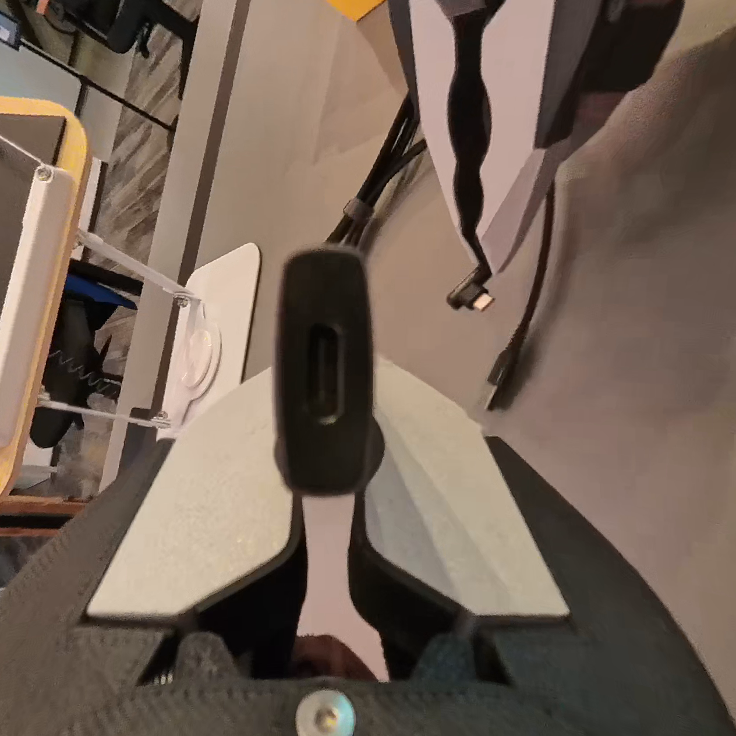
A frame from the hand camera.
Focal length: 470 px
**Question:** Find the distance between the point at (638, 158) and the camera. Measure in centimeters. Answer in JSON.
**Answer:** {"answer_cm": 22}

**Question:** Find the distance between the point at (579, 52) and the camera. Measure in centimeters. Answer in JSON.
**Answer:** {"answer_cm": 14}

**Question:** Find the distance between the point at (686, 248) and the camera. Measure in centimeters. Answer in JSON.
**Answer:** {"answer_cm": 20}

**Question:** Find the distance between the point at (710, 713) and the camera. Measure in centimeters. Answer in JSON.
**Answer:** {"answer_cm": 5}

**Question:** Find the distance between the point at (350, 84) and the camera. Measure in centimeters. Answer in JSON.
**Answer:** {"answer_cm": 40}

